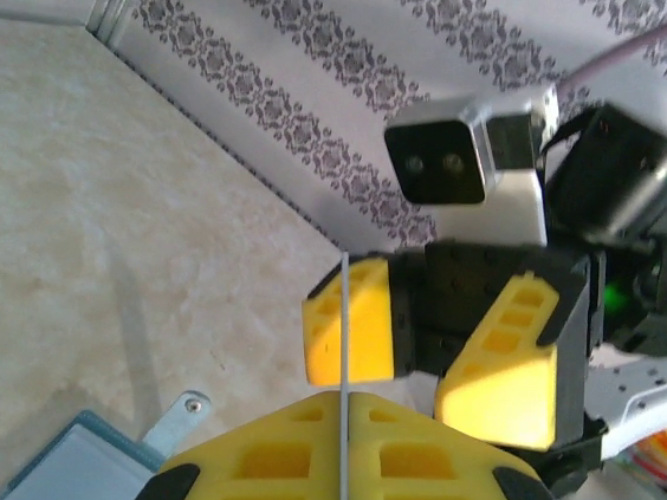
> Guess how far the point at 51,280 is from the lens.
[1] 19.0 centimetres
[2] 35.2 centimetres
[2]
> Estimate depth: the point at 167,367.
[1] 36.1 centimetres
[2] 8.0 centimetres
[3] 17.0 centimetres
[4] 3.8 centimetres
[1]
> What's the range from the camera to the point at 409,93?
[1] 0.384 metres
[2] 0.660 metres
[2]
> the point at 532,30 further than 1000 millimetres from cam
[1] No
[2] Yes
[1]
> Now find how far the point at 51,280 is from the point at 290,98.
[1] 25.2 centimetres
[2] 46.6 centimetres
[2]
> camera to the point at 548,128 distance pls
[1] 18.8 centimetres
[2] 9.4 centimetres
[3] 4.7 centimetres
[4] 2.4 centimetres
[1]
